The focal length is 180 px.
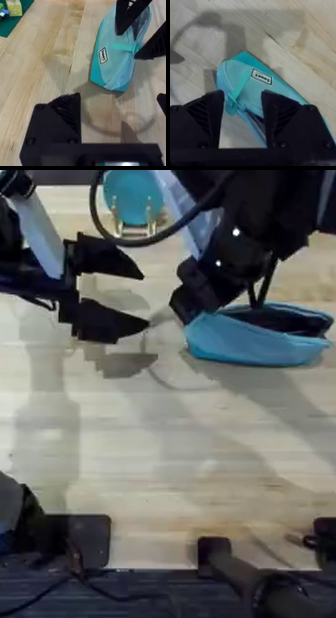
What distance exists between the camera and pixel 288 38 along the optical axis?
298mm

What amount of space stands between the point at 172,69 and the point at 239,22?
12.7 cm

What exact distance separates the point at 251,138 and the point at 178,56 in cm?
19.3

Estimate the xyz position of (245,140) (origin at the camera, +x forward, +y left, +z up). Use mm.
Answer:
(340, 14, -107)

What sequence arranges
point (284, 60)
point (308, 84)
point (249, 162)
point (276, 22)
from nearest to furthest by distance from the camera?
point (249, 162)
point (276, 22)
point (284, 60)
point (308, 84)

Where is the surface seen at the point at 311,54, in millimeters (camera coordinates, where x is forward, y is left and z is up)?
(312, -97, 48)

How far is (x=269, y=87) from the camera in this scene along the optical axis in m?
0.263

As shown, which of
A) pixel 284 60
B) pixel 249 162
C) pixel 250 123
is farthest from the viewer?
pixel 284 60

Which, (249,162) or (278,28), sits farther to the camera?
(278,28)

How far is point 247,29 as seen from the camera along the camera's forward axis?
283 mm

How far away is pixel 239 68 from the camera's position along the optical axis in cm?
25.1

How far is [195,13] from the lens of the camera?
0.864ft

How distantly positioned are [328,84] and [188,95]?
244 millimetres

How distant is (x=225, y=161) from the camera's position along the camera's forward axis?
9.5 cm

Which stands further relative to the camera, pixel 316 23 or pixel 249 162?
pixel 316 23

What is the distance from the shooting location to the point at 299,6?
0.286 metres

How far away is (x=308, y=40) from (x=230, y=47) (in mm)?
128

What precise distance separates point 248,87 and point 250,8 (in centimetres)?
12.4

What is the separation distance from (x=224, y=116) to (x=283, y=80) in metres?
0.120

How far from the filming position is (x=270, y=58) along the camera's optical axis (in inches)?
11.92

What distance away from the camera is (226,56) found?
28.9 centimetres

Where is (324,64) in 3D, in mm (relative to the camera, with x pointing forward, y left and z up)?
(322, -122, 31)

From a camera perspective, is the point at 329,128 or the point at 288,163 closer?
the point at 288,163
